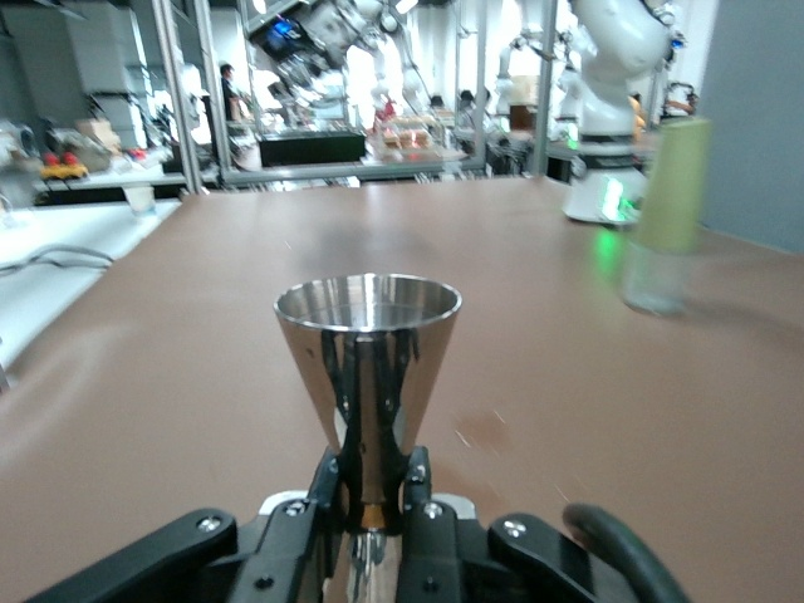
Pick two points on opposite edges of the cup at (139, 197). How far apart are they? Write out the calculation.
Real size ≈ 7.9 cm
Edge pixels: (138, 186), (141, 217)
Size in pixels = √((141 − 138)² + (217 − 186)²) = 31 px
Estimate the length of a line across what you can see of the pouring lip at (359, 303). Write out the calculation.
Real size ≈ 4.9 cm
Edge pixels: (274, 303), (461, 303)
Size in pixels = 461 − 274 = 187 px
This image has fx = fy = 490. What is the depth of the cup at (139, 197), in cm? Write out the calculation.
Depth = focal length × real size ÷ size in pixels = 490 × 7.9 ÷ 31 = 124.9 cm
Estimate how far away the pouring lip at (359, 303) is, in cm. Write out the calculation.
Depth = focal length × real size ÷ size in pixels = 490 × 4.9 ÷ 187 = 12.8 cm
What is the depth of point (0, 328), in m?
0.647
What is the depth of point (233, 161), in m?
2.094
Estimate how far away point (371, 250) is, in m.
0.925
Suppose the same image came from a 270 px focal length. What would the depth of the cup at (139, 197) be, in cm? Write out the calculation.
Depth = focal length × real size ÷ size in pixels = 270 × 7.9 ÷ 31 = 68.8 cm
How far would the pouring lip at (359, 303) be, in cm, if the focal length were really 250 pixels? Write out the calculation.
Depth = focal length × real size ÷ size in pixels = 250 × 4.9 ÷ 187 = 6.6 cm
